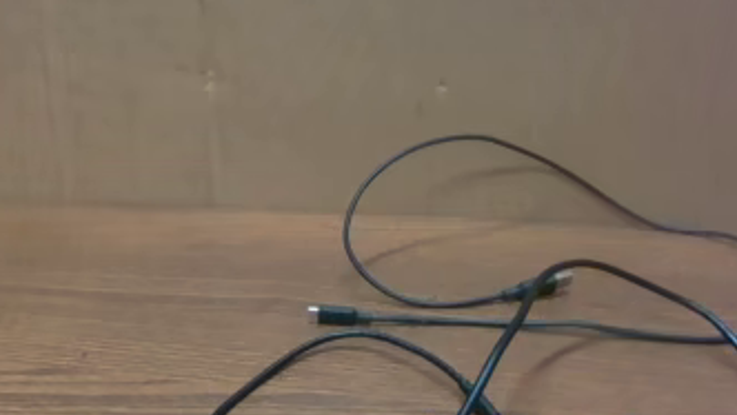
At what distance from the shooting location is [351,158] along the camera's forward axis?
626 mm

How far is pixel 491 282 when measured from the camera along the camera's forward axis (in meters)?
0.53

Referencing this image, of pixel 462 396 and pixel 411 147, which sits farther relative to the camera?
pixel 411 147

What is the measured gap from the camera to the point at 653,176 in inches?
24.47

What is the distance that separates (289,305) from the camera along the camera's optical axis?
0.49 meters

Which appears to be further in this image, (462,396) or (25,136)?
(25,136)

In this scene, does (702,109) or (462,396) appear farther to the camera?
(702,109)

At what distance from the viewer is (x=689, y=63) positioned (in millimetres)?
590

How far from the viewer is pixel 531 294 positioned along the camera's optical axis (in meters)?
0.51

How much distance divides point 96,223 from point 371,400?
0.33 metres

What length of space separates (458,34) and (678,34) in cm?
15.6

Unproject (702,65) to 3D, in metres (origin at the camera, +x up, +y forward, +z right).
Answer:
(0.105, 0.590, 0.243)

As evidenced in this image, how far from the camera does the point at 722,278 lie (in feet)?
1.82

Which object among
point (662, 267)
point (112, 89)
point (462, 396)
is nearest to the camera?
point (462, 396)

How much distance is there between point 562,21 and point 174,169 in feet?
1.11

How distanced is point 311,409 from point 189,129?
1.045 feet

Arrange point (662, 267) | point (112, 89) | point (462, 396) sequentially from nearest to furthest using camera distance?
point (462, 396)
point (662, 267)
point (112, 89)

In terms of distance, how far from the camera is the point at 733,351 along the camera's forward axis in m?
0.47

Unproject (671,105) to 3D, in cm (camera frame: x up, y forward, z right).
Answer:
(7.7, 60.1, 22.6)

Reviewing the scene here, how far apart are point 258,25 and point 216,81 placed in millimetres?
59

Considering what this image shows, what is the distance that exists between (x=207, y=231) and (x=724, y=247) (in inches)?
15.87

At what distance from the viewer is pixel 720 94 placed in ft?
1.96

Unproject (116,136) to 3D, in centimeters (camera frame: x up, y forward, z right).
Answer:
(6.5, 62.7, -22.8)
